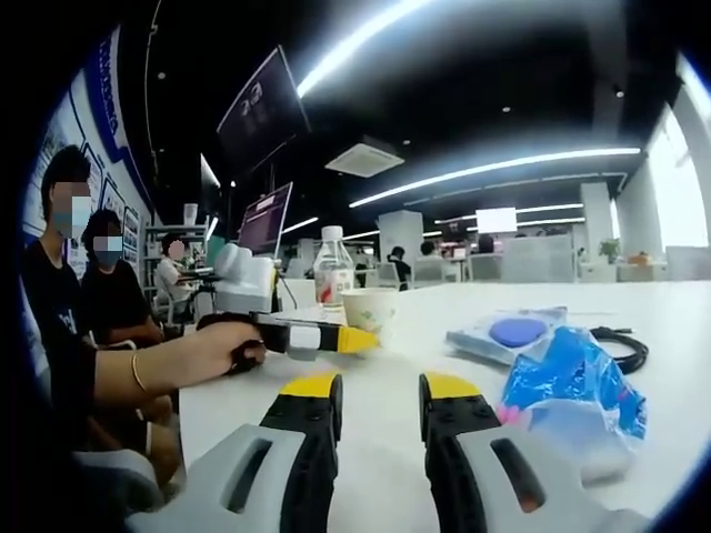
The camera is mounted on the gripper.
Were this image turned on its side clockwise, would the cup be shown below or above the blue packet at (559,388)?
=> above
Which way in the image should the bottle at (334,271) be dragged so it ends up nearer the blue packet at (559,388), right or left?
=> right
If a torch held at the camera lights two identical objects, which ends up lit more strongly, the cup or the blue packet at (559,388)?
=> the blue packet
